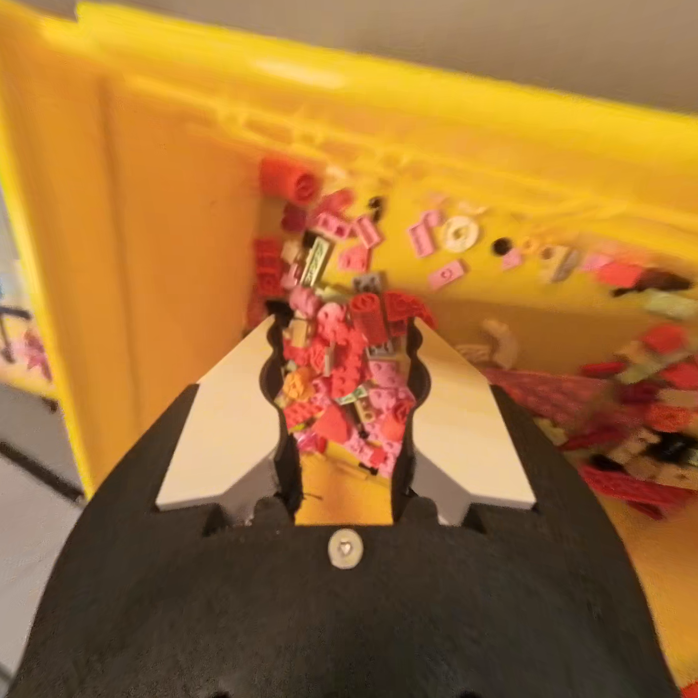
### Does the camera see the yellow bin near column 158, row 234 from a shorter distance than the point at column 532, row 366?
yep

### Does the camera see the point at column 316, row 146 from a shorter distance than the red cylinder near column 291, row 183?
yep

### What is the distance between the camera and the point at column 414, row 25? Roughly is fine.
12 centimetres

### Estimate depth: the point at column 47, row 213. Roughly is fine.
9 centimetres

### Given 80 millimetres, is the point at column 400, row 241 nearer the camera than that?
nope

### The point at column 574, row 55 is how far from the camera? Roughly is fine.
11 centimetres

